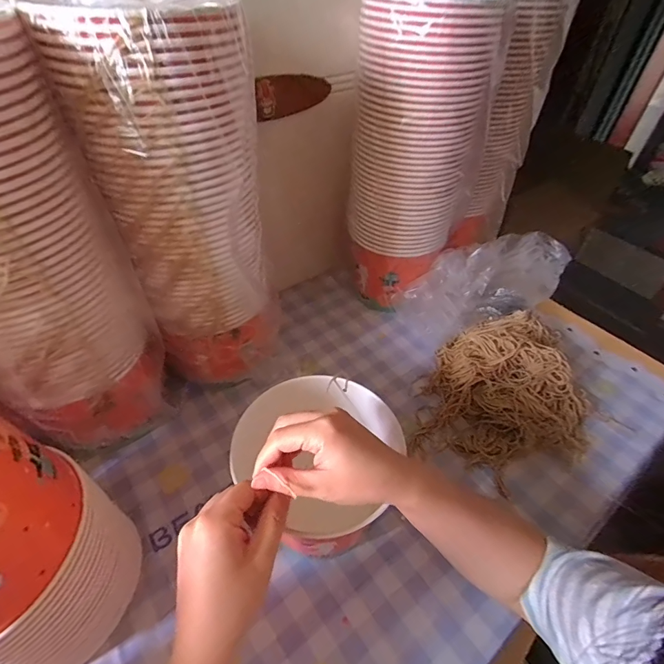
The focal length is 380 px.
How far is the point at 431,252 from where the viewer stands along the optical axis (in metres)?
0.619

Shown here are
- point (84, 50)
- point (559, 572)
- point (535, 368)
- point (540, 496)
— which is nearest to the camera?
point (84, 50)

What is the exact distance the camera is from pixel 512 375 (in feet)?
1.782

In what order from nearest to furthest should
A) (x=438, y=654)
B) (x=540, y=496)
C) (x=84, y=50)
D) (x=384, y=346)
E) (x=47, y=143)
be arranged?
(x=84, y=50) → (x=47, y=143) → (x=438, y=654) → (x=540, y=496) → (x=384, y=346)

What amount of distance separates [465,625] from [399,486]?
0.748ft

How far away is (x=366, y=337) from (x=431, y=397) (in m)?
0.153

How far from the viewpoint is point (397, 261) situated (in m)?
0.606

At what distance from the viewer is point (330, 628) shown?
1.240ft

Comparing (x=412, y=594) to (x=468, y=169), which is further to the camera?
(x=468, y=169)

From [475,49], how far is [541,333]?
406 millimetres

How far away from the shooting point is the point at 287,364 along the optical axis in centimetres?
60.3

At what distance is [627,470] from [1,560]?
0.666 metres

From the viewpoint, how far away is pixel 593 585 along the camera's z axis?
0.985 feet

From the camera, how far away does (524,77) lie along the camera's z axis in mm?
531

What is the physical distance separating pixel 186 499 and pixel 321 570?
0.180 m

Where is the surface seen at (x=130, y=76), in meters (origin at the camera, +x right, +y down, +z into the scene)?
(-0.141, -0.179, 0.267)

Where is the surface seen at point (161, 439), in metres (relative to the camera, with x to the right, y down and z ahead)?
(-0.230, 0.145, 0.517)

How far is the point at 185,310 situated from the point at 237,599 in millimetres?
295

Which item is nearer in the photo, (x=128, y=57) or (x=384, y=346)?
(x=128, y=57)

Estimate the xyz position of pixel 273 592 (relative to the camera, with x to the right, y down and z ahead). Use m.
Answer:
(-0.061, 0.268, 0.394)

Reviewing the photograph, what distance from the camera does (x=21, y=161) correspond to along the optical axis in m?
0.279

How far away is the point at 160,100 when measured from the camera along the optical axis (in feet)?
0.941

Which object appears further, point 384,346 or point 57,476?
point 384,346
